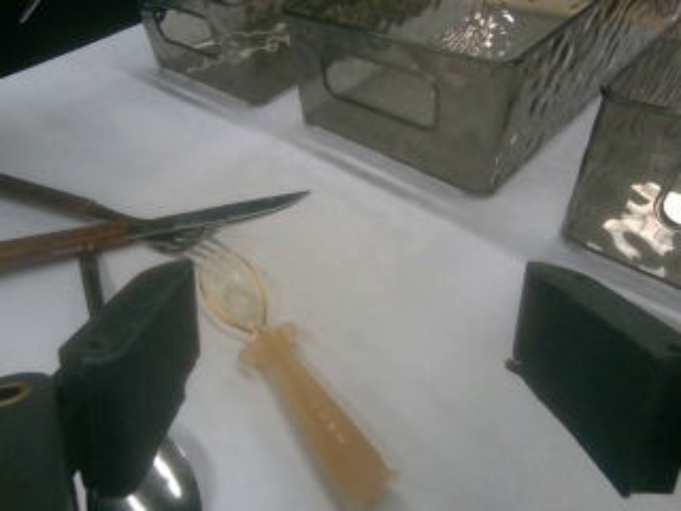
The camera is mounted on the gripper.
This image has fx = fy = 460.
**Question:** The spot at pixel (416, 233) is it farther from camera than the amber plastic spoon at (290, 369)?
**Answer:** yes

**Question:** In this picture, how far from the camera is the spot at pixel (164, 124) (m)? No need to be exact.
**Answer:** 0.35 m

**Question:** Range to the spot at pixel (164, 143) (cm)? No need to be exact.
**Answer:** 33 cm

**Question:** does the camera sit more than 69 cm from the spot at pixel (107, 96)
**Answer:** no

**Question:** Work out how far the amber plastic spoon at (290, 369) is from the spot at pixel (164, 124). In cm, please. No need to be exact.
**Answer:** 25 cm

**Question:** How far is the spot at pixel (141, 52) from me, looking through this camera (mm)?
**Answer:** 456 mm

